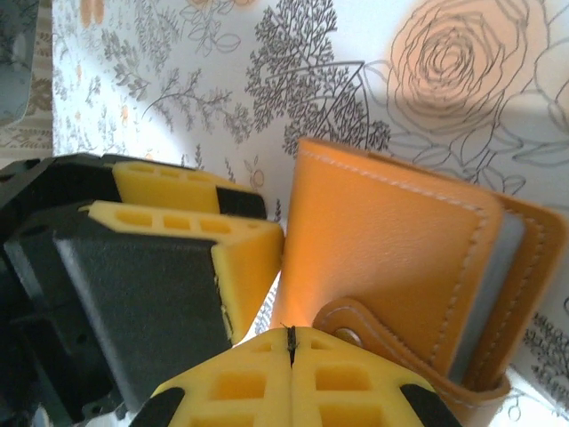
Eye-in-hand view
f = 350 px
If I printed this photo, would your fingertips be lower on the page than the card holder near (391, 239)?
yes
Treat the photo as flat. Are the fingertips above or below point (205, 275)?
below
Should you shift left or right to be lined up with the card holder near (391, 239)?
right
